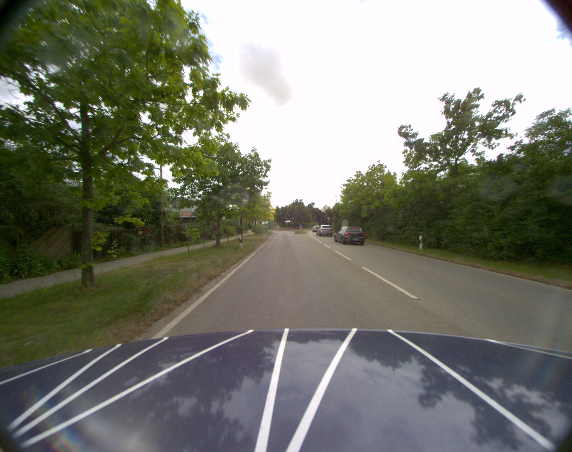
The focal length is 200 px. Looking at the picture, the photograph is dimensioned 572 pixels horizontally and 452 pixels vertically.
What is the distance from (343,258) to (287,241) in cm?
1123

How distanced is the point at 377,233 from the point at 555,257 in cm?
1258

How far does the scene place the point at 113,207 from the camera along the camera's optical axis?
760 centimetres

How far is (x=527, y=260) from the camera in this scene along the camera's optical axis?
825 cm

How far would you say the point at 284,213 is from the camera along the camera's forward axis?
66740 mm

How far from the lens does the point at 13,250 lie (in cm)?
768

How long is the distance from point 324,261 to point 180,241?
1534 cm

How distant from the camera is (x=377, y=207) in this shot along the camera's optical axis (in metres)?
20.1

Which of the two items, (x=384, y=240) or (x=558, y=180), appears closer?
(x=558, y=180)

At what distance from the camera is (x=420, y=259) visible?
403 inches

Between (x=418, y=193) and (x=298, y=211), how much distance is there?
48349 mm

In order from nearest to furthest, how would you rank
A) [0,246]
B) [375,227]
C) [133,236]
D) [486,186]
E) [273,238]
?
1. [0,246]
2. [486,186]
3. [133,236]
4. [375,227]
5. [273,238]

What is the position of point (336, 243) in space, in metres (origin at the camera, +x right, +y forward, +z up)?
(4.45, 17.95, -1.41)

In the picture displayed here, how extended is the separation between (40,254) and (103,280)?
4.59m

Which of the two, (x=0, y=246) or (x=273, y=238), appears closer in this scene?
(x=0, y=246)

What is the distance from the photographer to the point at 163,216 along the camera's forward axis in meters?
15.6

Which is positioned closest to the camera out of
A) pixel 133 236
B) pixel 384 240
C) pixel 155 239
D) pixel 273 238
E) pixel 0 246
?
pixel 0 246

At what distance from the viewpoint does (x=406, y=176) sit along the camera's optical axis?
39.1 ft

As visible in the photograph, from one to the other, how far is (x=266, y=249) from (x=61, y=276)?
9.50 metres

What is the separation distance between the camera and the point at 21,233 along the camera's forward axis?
757cm

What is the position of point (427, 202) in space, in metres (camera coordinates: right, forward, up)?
(10.05, 14.40, 1.81)

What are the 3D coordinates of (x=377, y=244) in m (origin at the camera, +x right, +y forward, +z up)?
(7.82, 17.36, -1.43)

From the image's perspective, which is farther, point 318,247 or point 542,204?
point 318,247
